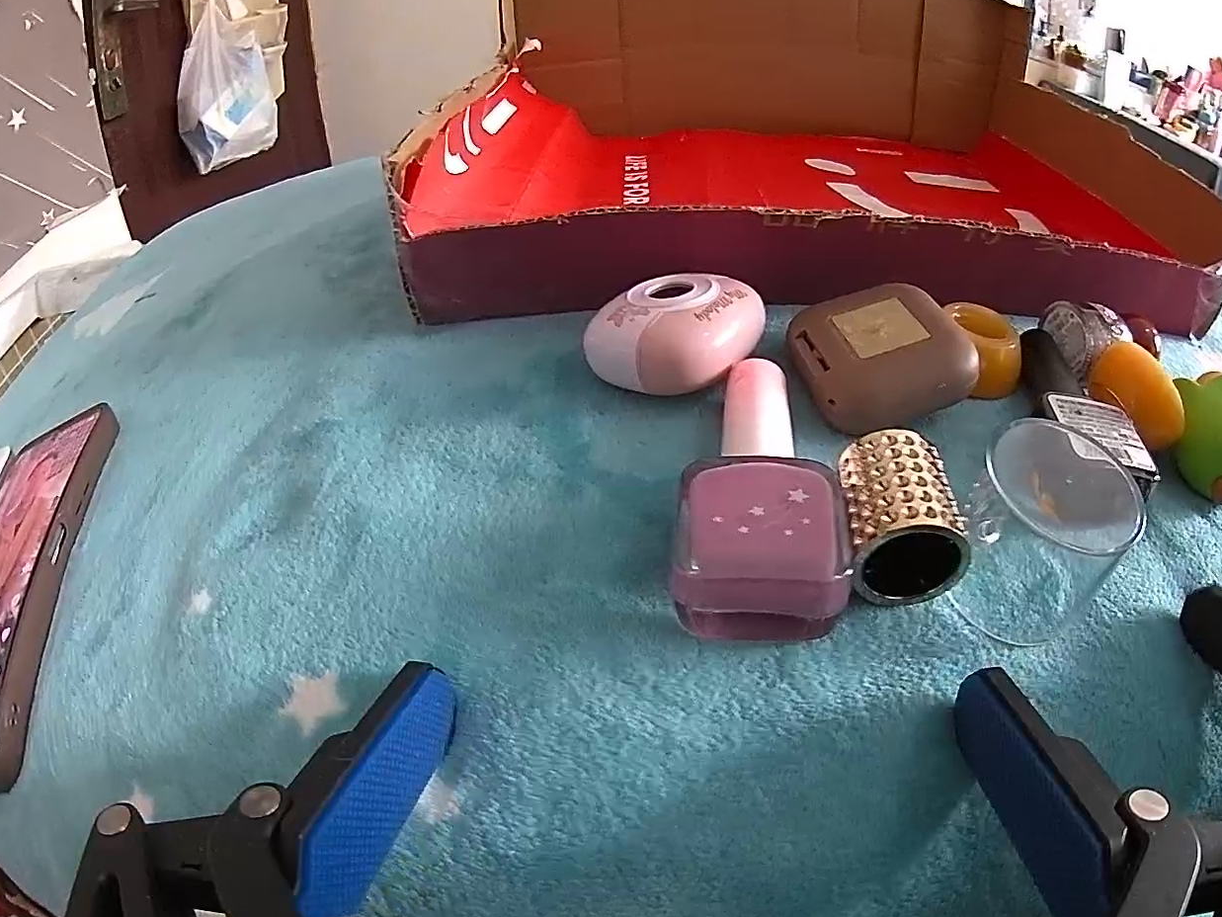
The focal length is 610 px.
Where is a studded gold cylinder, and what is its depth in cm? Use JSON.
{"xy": [906, 525], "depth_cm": 11.3}
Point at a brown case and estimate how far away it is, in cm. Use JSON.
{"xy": [879, 356], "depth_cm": 15.8}
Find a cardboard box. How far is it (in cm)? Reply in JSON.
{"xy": [802, 128], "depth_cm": 38.0}
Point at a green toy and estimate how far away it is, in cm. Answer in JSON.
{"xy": [1219, 400], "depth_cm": 14.1}
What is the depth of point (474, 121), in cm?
24.7
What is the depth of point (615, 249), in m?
0.181
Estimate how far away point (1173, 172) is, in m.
0.210
